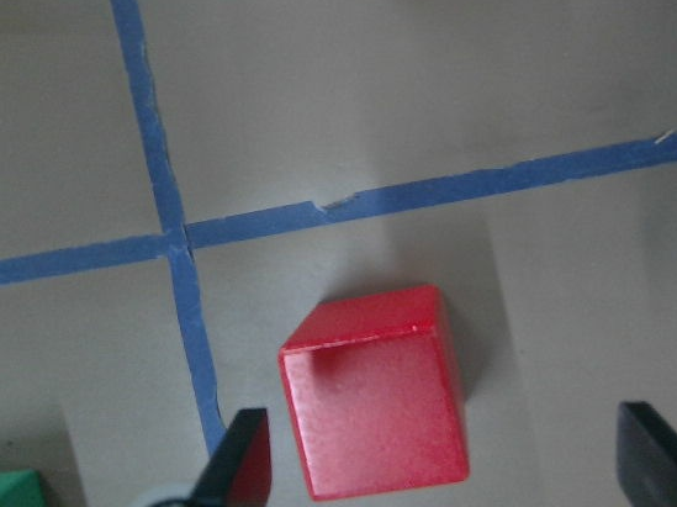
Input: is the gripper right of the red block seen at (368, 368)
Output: Yes
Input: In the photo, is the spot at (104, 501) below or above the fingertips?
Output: Below
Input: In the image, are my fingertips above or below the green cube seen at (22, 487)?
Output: Above
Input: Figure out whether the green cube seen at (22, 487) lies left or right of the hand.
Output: Left
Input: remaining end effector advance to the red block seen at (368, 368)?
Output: About 0.4in
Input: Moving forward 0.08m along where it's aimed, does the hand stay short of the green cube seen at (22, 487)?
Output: No
